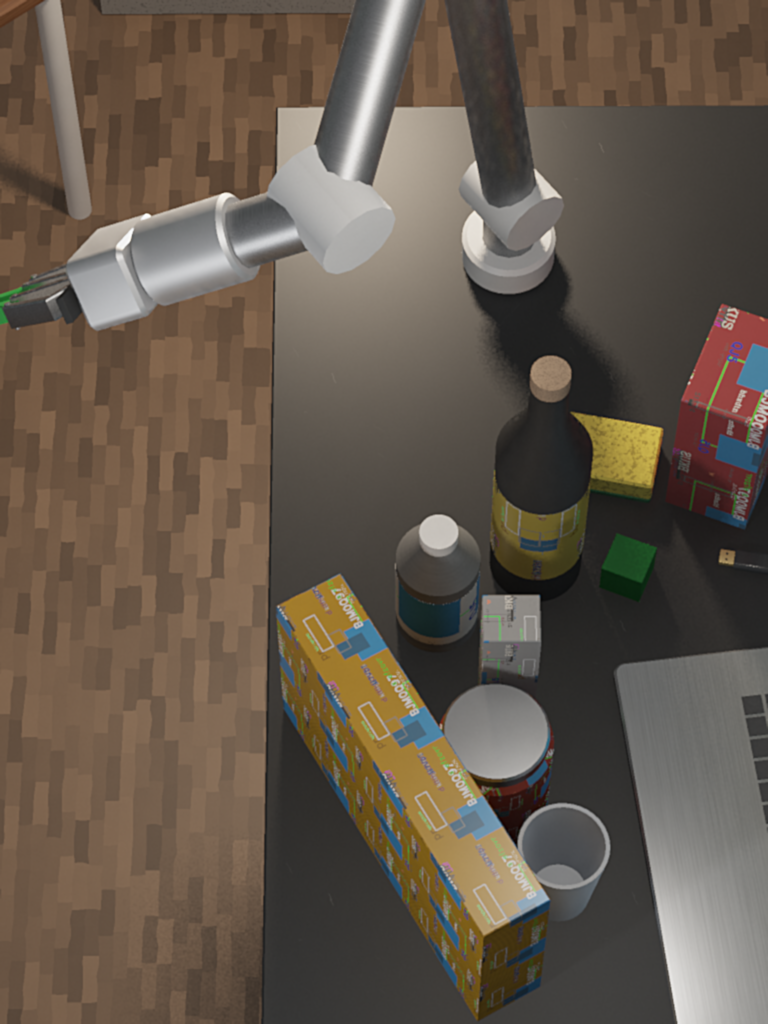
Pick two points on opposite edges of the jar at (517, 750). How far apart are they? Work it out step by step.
True span: about 7.1 cm
Endpoints: (473, 778), (551, 729)
Apparent span = sqrt((551 - 473)^2 + (778 - 729)^2) = 92 px
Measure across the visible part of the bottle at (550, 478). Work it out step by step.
True span: about 7.4 cm
Endpoints: (494, 474), (590, 482)
Apparent span = sqrt((590 - 494)^2 + (482 - 474)^2) = 96 px
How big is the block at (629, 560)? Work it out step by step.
True span: about 4.7 cm
Endpoints: (618, 593), (637, 541)
Apparent span = sqrt((637 - 618)^2 + (593 - 541)^2) = 55 px
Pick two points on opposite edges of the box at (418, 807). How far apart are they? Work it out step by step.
True span: about 35.3 cm
Endpoints: (290, 599), (532, 990)
Apparent span = sqrt((532 - 290)^2 + (990 - 599)^2) = 460 px
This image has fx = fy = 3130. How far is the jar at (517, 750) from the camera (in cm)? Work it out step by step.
Depth = focal length * true span / apparent span = 3130 * 7.1 / 92 = 241.6 cm
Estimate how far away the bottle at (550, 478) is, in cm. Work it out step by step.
Depth = focal length * true span / apparent span = 3130 * 7.4 / 96 = 241.3 cm
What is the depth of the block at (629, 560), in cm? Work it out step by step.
Depth = focal length * true span / apparent span = 3130 * 4.7 / 55 = 267.5 cm
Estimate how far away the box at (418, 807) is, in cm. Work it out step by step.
Depth = focal length * true span / apparent span = 3130 * 35.3 / 460 = 240.2 cm
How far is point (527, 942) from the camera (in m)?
2.305
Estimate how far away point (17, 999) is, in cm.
329.0
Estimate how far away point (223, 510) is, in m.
3.568
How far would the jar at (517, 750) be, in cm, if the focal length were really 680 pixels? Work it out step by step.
Depth = focal length * true span / apparent span = 680 * 7.1 / 92 = 52.5 cm
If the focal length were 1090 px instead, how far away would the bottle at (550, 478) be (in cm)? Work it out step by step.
Depth = focal length * true span / apparent span = 1090 * 7.4 / 96 = 84.0 cm
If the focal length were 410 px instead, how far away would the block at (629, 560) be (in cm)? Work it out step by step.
Depth = focal length * true span / apparent span = 410 * 4.7 / 55 = 35.0 cm
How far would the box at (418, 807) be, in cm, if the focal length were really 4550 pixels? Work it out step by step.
Depth = focal length * true span / apparent span = 4550 * 35.3 / 460 = 349.2 cm
